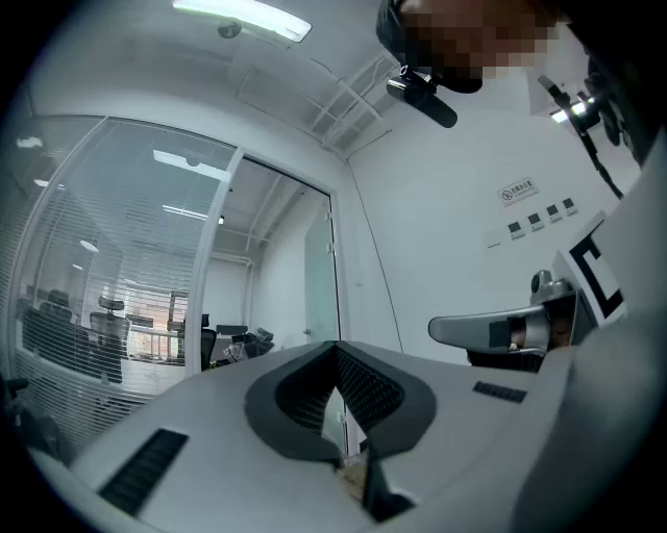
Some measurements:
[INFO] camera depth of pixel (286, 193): 2.73 m
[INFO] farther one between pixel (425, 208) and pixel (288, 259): pixel (288, 259)
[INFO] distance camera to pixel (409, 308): 1.05 m
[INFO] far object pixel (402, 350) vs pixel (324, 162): pixel (324, 162)
